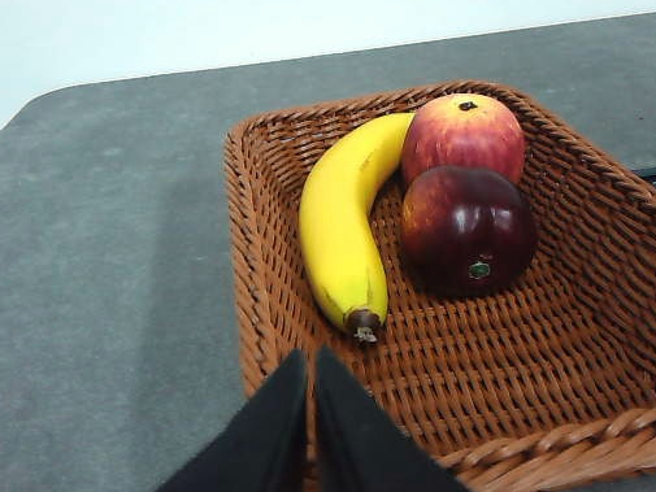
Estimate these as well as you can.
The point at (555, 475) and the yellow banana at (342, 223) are 15.5 cm apart.
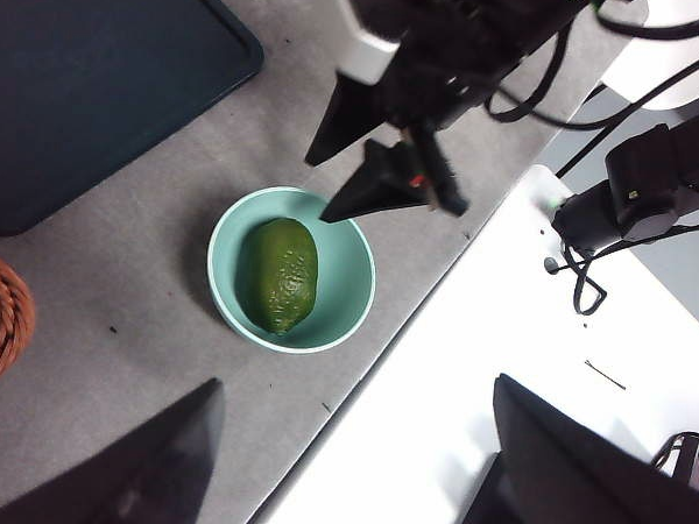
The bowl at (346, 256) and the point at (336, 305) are 3.9 cm apart.
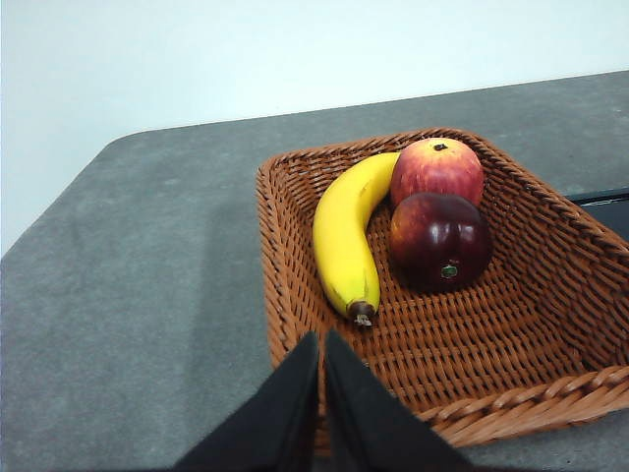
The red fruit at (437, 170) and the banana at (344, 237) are 8.5 cm apart.
